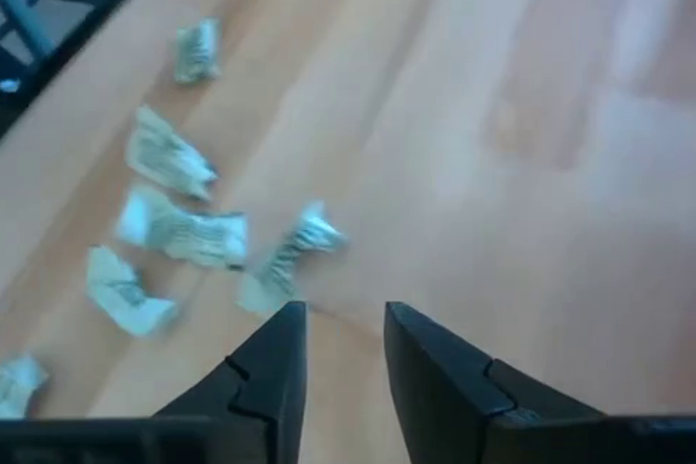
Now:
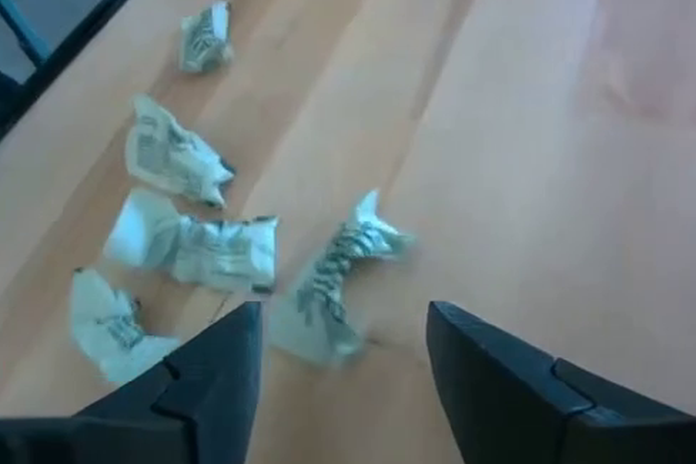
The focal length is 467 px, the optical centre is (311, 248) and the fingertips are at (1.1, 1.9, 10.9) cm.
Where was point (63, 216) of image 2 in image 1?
[73, 198]
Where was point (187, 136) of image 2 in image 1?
[181, 144]
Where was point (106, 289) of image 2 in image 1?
[115, 261]
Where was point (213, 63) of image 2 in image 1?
[201, 78]
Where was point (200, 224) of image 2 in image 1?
[189, 216]
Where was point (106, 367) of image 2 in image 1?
[118, 318]
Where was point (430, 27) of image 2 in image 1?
[379, 63]
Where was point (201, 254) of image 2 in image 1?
[190, 239]
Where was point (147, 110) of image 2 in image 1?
[149, 120]
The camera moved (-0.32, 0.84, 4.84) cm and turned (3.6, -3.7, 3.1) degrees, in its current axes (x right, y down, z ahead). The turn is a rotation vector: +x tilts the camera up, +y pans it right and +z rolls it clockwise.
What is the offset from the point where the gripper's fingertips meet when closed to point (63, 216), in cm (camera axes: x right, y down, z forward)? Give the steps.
In image 1: (73, 198)
Lens distortion: small
With the camera's turn undone = (73, 198) rotated by (-3.6, 3.7, -3.1) degrees = (109, 240)
Parallax in x = 109 - 63 = 46 px
Pixels from centre = 109 - 311 = -202 px
Depth = (focal length * move right - pixels from centre * move ahead) / parallax = (467 * (-0.32) - (-202) * 4.84) / 46 = (-149.44 - (-977.68)) / 46 = 828.24 / 46 = 18.0 cm
Right of the camera = (x - centre x) * depth / focal length = (63 - 311) * 18.0 / 467 = -9.6 cm
Down from the camera = (y - centre y) * depth / focal length = (216 - 248) * 18.0 / 467 = -1.2 cm
From the fingertips = (right, down, depth) - fingertips = (-9.6, -1.2, 18.0) - (1.1, 1.9, 10.9) = (-10.7, -3.1, 7.1) cm
Between the fingers? no
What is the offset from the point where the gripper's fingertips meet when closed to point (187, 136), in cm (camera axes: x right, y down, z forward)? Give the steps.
In image 1: (181, 144)
Lens distortion: small
With the camera's turn undone = (181, 144) rotated by (-3.6, 3.7, -3.1) degrees = (210, 182)
Parallax in y = 182 - 136 = 46 px
Pixels from centre = 182 - 248 = -66 px
Depth = (focal length * move down - pixels from centre * move ahead) / parallax = (467 * 0.84 - (-66) * 4.84) / 46 = (392.28 - (-319.44)) / 46 = 711.72 / 46 = 15.5 cm
Right of the camera = (x - centre x) * depth / focal length = (187 - 311) * 15.5 / 467 = -4.1 cm
Down from the camera = (y - centre y) * depth / focal length = (136 - 248) * 15.5 / 467 = -3.7 cm
From the fingertips = (right, down, depth) - fingertips = (-4.1, -3.7, 15.5) - (1.1, 1.9, 10.9) = (-5.2, -5.6, 4.6) cm
Between the fingers? no
